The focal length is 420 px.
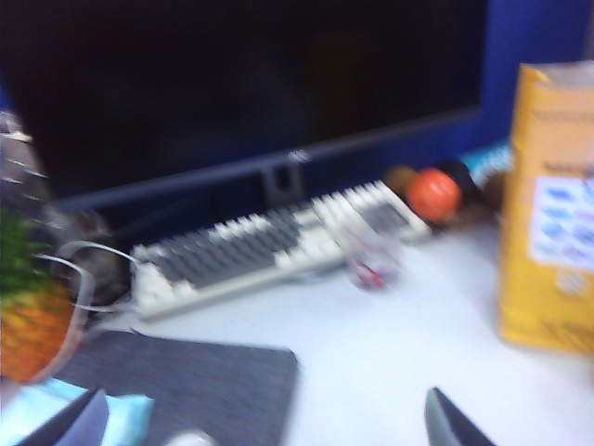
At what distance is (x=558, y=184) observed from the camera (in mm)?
371

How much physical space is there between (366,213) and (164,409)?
40.4cm

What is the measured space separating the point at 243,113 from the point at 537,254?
1.204 ft

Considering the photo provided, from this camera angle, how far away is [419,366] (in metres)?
0.461

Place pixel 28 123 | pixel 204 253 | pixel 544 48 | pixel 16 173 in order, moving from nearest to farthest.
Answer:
pixel 28 123 < pixel 16 173 < pixel 204 253 < pixel 544 48

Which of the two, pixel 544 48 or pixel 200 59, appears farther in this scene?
pixel 544 48

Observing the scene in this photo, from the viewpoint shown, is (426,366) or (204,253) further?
(204,253)

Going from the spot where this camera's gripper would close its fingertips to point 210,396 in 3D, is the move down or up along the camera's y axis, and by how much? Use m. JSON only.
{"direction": "down", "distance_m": 0.135}

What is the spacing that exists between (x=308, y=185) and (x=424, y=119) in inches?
9.07

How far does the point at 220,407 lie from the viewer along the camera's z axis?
41.2cm

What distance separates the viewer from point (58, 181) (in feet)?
1.610

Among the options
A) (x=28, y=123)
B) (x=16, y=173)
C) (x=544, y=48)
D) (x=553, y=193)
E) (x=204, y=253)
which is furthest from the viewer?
(x=544, y=48)

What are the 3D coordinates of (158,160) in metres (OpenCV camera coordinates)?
(-0.181, -0.079, 0.520)

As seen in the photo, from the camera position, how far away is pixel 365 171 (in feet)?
2.588

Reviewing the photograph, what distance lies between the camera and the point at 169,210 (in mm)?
697

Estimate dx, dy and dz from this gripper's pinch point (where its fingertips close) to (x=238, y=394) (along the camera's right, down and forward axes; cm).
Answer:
(-5.8, 13.3, 32.9)

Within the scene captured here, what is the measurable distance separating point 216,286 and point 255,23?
0.338 meters

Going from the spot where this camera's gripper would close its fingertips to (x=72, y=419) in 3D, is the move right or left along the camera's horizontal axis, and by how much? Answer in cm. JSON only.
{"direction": "left", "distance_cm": 3.5}

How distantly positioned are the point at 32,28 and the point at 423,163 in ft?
2.147

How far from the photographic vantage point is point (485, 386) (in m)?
0.428

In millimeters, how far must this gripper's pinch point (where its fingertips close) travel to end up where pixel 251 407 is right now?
346

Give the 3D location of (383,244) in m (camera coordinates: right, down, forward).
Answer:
(0.103, 0.027, 0.551)

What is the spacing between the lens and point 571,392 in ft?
1.345

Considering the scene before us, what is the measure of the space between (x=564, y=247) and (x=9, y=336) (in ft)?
1.880

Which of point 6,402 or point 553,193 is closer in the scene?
point 553,193

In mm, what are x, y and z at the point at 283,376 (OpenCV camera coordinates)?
(-22, 158, 438)

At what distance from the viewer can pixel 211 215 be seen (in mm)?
728
